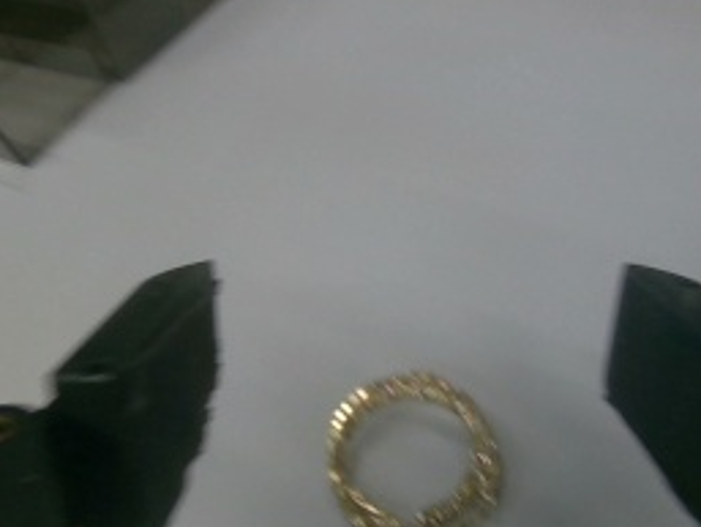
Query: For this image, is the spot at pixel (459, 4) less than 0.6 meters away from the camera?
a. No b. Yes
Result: b
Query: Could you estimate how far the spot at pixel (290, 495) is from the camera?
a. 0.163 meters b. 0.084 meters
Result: a
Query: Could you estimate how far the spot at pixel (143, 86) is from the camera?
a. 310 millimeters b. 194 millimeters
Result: a
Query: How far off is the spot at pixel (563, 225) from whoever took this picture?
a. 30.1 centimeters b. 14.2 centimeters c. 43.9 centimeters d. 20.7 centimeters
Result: d
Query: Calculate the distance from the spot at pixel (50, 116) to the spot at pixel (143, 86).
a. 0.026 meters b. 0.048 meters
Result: b
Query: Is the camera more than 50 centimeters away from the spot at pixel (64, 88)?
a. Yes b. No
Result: b
